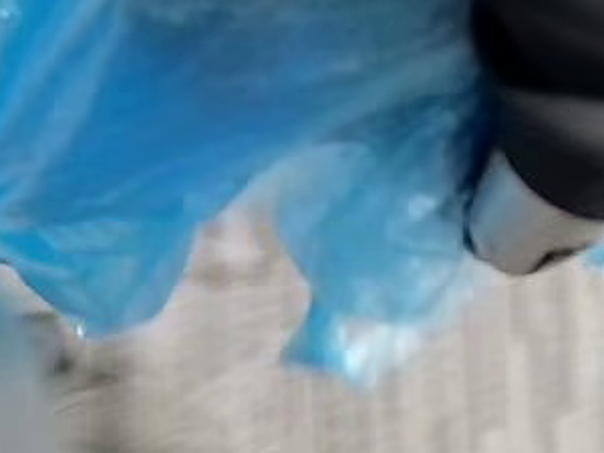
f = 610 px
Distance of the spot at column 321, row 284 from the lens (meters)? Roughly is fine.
about 0.12 meters
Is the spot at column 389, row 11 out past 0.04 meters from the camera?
yep
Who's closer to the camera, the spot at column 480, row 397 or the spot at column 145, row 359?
the spot at column 145, row 359
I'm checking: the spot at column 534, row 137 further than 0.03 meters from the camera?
yep
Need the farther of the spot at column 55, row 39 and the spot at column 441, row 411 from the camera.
the spot at column 441, row 411
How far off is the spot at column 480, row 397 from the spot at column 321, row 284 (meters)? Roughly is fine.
about 0.66 meters
